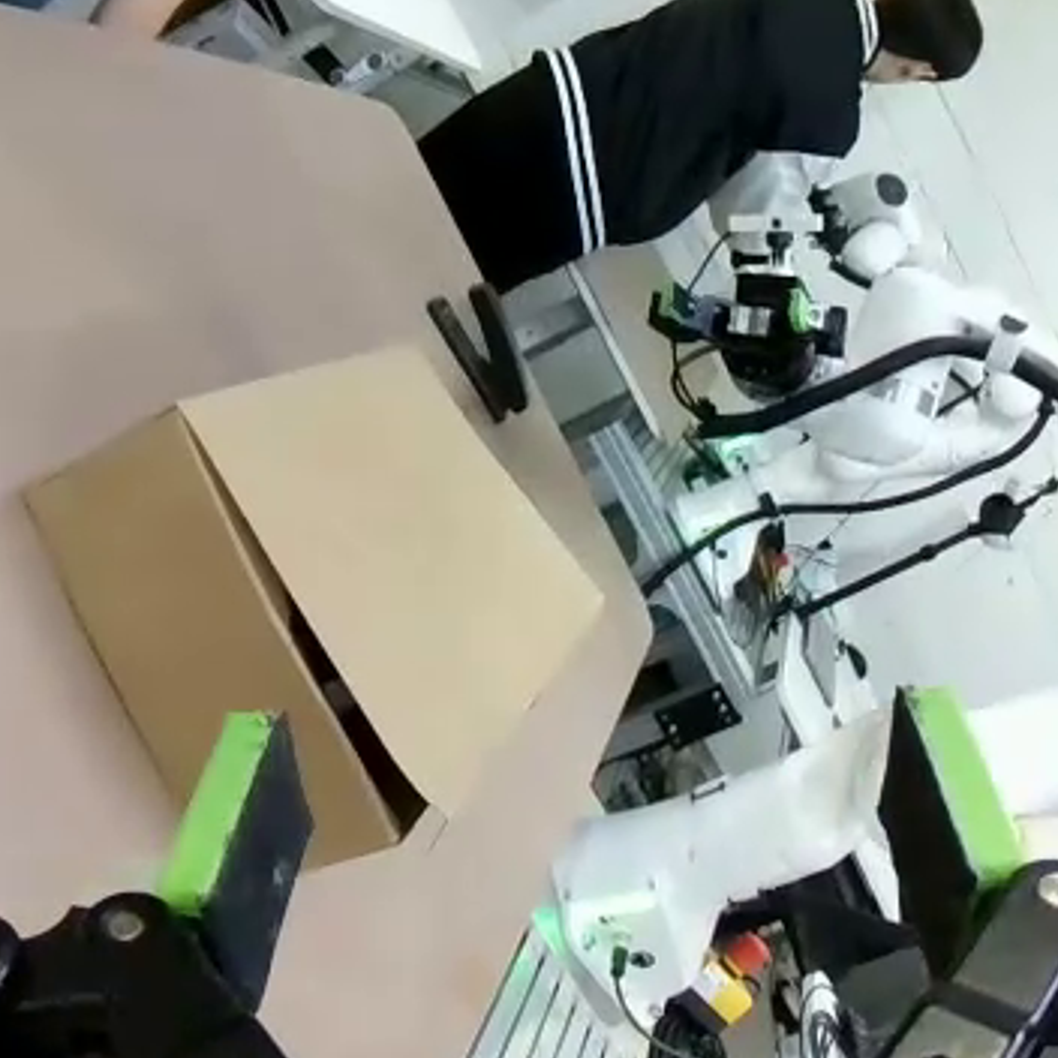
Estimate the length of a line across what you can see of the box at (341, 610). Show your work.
Actual size ~ 18.7 cm
Opposite edges: (223, 391), (451, 814)
Apparent size = sqrt((451 - 223)**2 + (814 - 391)**2) = 481 px
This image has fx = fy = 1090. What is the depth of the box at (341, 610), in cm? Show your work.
Distance from the camera = focal length * actual size / apparent size = 1090 * 18.7 / 481 = 42.4 cm
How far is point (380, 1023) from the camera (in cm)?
43.4
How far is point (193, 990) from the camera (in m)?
0.086
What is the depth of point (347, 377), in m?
0.509
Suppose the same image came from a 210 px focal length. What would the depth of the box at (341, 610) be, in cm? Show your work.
Distance from the camera = focal length * actual size / apparent size = 210 * 18.7 / 481 = 8.2 cm
